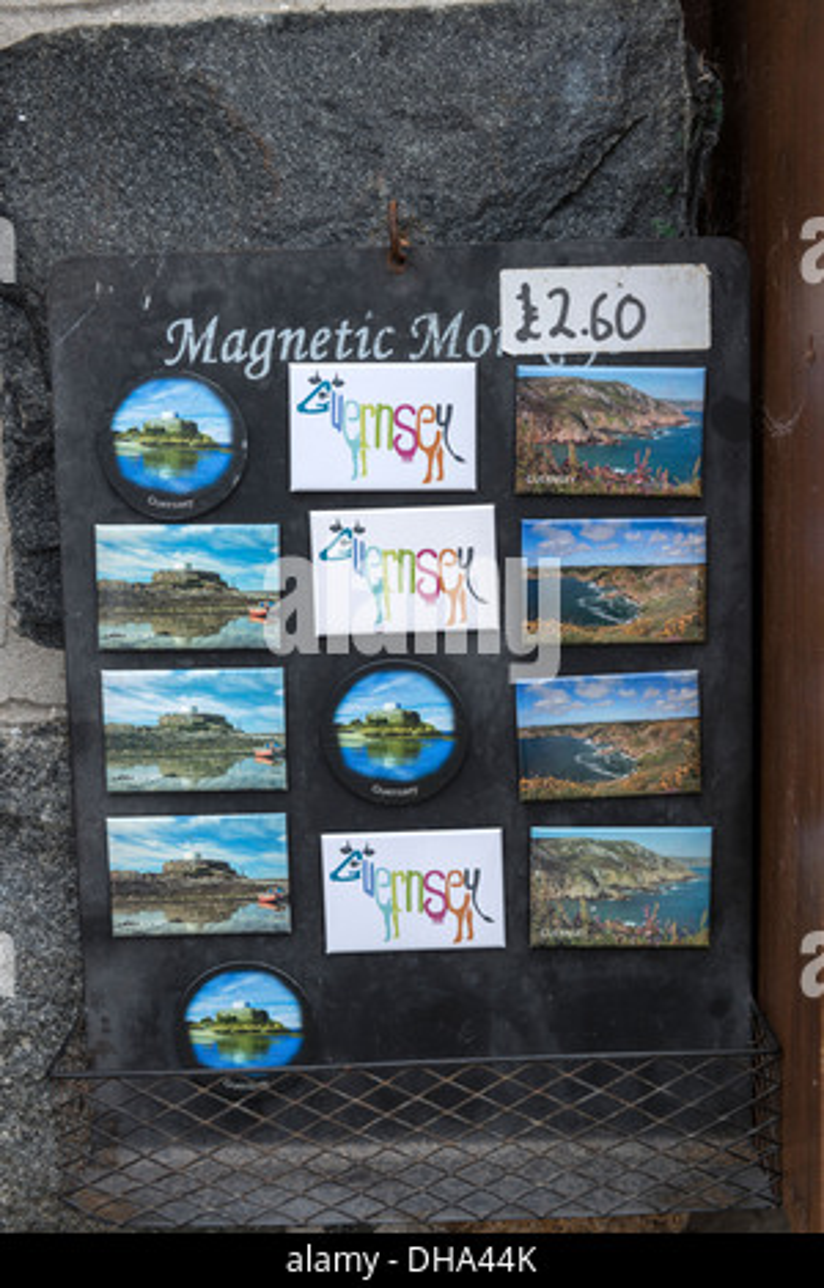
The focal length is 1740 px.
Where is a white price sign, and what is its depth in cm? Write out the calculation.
Position in the image: (605, 308)
Edge pixels: (501, 314), (710, 306)
Apparent size = √((710 − 501)² + (314 − 306)²) = 209 px
True size ≈ 8.7 cm
Depth = focal length × true size / apparent size = 1740 × 8.7 / 209 = 72.4 cm
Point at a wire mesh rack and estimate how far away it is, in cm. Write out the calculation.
Position in the image: (427, 1143)
Edge pixels: (64, 1154), (778, 1127)
Apparent size = √((778 − 64)² + (1154 − 1127)²) = 715 px
True size ≈ 30.9 cm
Depth = focal length × true size / apparent size = 1740 × 30.9 / 715 = 75.2 cm
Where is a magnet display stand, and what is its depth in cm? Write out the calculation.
Position in the image: (306, 685)
Edge pixels: (363, 256), (396, 1055)
Apparent size = √((396 − 363)² + (1055 − 256)²) = 800 px
True size ≈ 34.1 cm
Depth = focal length × true size / apparent size = 1740 × 34.1 / 800 = 74.2 cm
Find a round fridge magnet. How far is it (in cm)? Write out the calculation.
Position in the image: (174, 446)
Edge pixels: (124, 498), (223, 394)
Apparent size = √((223 − 124)² + (498 − 394)²) = 144 px
True size ≈ 6.0 cm
Depth = focal length × true size / apparent size = 1740 × 6.0 / 144 = 72.5 cm
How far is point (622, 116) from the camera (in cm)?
74.3
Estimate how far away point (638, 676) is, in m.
0.742
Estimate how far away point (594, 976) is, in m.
0.754
